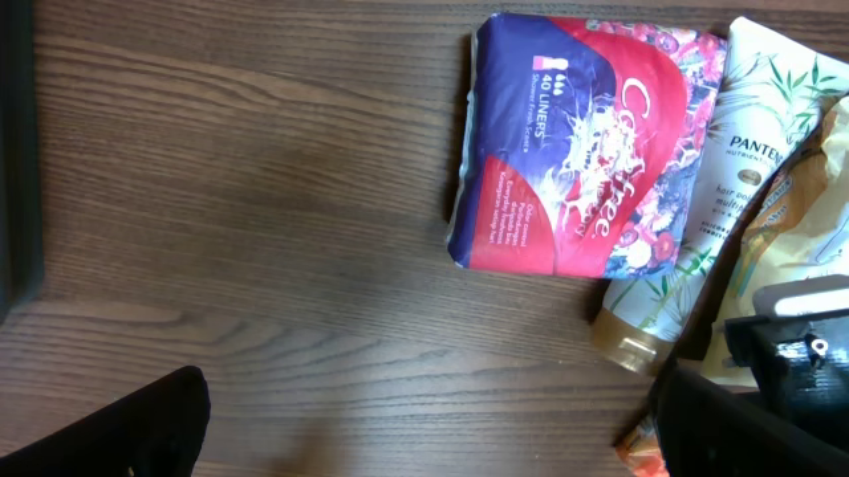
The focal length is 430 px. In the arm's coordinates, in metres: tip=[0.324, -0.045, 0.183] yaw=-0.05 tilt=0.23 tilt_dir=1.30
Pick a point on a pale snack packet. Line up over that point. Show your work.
Pale snack packet: pixel (797, 233)
Where the gripper would land: (409, 222)
Gap right in the image ≈ 0.233 m
Gap up in the image ≈ 0.001 m
Image right, in the arm's axes = (cos(yaw), sin(yaw)) = (cos(-0.05), sin(-0.05)) = (0.999, -0.050)
Image up, in the arm's axes = (-sin(yaw), cos(yaw)) = (0.050, 0.999)
Move = gap right × image right + gap up × image up = 0.233 × (0.999, -0.050) + 0.001 × (0.050, 0.999) = (0.233, -0.011) m
New position = tip + move = (0.324, -0.045) + (0.233, -0.011) = (0.557, -0.056) m
Length of the move = √(0.233² + (-0.011)²) = 0.233 m
Already lined up (within 0.02 m)? 0.233 ≥ 0.02, so no
